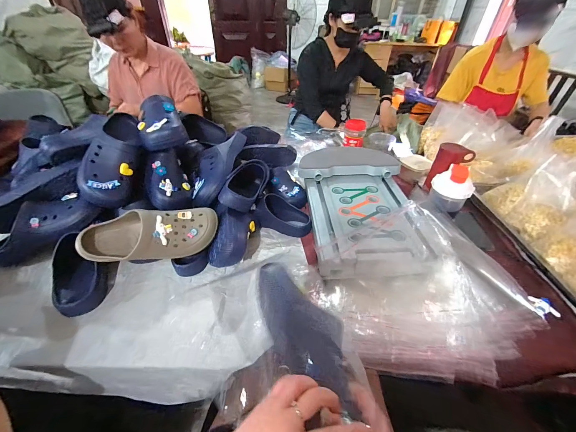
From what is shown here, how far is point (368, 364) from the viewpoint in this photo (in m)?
0.472

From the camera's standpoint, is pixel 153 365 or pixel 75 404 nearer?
pixel 153 365

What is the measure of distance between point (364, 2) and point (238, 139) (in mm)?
898

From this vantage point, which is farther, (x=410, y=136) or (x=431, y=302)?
(x=410, y=136)

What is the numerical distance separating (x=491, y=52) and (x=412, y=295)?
1411 millimetres

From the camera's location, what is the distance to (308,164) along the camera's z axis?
3.043ft

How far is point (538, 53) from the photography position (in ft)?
4.065

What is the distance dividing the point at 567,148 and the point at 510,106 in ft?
1.123

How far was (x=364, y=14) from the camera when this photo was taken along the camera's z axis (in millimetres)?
1108

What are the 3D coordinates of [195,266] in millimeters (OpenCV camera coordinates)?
(-228, 125, 616)

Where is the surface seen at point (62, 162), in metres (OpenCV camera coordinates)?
(-0.586, -0.139, 0.648)

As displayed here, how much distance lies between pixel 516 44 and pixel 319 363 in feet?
5.415

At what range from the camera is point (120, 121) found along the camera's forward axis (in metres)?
0.720

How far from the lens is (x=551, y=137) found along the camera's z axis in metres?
0.758

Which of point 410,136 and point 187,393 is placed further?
point 410,136

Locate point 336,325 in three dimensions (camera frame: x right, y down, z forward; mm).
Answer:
(75, 167, 382)

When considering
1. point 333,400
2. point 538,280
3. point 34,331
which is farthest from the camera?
point 538,280

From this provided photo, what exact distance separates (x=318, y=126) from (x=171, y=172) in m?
0.923

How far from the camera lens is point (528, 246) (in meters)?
0.656

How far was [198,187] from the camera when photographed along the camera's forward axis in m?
0.724

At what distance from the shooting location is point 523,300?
547mm

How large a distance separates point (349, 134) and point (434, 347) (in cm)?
89.3

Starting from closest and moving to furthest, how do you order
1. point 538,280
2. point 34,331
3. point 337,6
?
1. point 34,331
2. point 538,280
3. point 337,6
